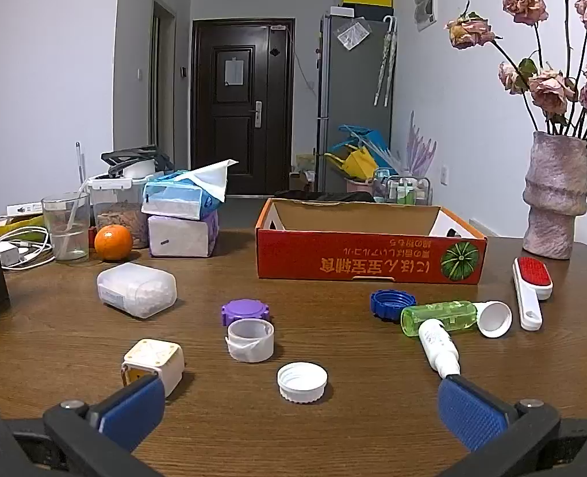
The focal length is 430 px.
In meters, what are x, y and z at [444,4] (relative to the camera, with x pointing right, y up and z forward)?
(0.783, 1.260, 1.942)

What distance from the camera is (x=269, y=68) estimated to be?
4658 mm

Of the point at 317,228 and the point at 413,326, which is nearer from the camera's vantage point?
the point at 413,326

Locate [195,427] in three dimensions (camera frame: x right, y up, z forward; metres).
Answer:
(-0.076, -0.143, 0.300)

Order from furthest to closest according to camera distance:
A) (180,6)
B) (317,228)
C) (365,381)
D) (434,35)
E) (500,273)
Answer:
1. (180,6)
2. (434,35)
3. (317,228)
4. (500,273)
5. (365,381)

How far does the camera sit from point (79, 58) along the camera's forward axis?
2.54 metres

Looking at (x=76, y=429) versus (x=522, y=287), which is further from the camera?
(x=522, y=287)

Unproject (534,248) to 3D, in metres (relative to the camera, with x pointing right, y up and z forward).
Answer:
(0.474, -0.012, 0.752)

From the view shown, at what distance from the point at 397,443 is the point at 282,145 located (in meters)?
4.79

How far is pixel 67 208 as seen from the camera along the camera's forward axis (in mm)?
628

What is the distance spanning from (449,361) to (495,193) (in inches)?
53.54

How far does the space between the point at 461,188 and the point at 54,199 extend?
5.567 ft

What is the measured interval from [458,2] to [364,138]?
46.74 inches

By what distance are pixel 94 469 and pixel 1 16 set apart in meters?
3.63

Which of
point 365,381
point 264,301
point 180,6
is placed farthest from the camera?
point 180,6

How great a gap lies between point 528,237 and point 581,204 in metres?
0.13

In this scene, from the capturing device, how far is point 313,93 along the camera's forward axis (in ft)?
15.59

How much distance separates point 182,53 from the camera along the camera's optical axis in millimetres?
4316

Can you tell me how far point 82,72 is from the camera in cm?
257.1

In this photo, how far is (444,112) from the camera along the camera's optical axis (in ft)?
6.82

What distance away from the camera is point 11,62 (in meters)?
2.48

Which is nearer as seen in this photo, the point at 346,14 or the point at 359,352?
the point at 359,352

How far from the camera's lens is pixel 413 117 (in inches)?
103.73
